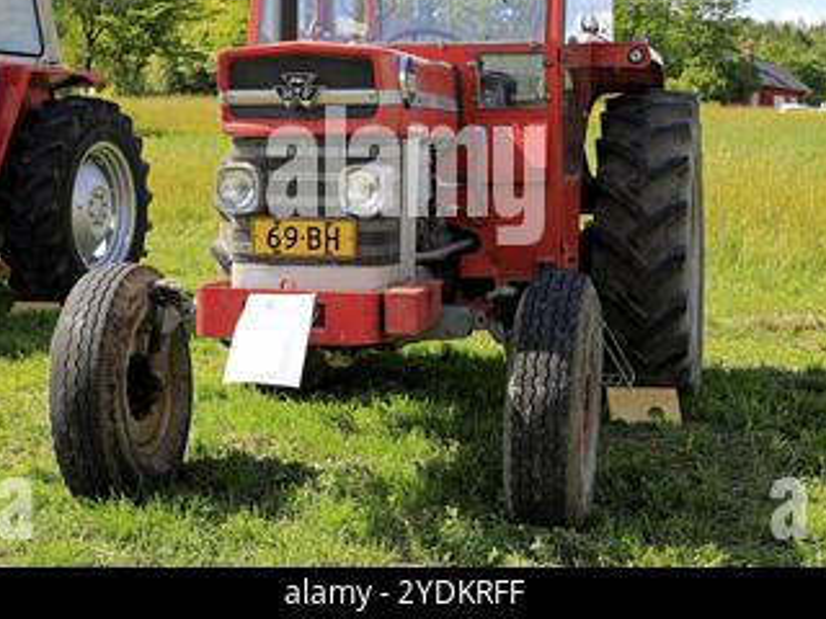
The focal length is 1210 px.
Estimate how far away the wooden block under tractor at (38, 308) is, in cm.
741.4
